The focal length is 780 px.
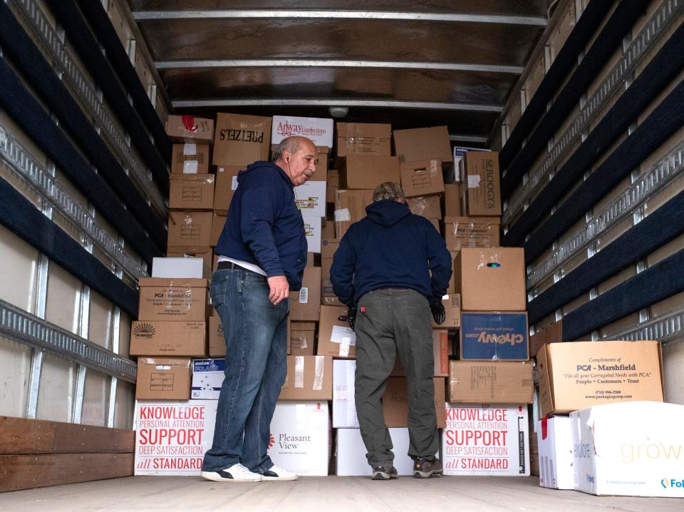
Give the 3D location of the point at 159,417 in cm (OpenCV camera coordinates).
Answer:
(-103, 91, 436)

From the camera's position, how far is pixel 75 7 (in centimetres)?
337

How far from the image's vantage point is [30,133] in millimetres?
2877

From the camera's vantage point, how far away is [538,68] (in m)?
4.66

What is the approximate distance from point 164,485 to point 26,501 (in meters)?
0.84

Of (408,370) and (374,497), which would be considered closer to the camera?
(374,497)

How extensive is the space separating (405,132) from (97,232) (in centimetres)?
231

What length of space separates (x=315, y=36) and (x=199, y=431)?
236 centimetres

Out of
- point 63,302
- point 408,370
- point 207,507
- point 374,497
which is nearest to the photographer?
point 207,507

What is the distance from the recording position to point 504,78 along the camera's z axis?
16.3 feet

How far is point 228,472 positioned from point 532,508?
60.5 inches

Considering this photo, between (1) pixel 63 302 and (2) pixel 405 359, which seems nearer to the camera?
(1) pixel 63 302

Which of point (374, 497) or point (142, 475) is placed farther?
point (142, 475)

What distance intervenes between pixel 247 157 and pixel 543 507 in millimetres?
3502

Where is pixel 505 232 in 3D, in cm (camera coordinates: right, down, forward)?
(111, -16, 529)

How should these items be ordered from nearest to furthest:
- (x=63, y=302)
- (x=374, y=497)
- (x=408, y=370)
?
(x=374, y=497), (x=63, y=302), (x=408, y=370)

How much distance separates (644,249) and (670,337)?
0.36 meters

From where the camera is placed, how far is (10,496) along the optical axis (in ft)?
7.66

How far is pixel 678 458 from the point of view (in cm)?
246

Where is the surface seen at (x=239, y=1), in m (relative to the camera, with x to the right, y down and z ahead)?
(-0.55, -1.37, 4.18)

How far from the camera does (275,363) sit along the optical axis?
139 inches

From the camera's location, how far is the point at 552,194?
4.18m

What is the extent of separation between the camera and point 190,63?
4.82 metres
